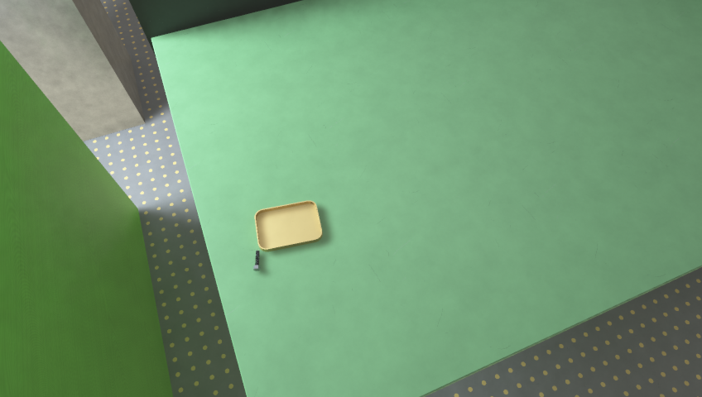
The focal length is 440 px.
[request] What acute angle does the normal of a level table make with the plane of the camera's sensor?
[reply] 58°
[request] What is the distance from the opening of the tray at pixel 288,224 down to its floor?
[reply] 10 mm
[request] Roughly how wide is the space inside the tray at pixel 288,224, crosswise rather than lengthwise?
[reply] 91 mm
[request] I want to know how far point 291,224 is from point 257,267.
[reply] 118 mm
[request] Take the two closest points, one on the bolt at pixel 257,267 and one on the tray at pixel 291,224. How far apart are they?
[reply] 5 mm
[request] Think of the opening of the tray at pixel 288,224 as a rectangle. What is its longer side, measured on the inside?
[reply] 128 mm
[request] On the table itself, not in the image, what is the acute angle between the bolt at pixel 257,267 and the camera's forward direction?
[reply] 4°
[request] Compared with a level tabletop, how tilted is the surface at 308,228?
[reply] 0°
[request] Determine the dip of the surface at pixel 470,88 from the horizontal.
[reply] 0°
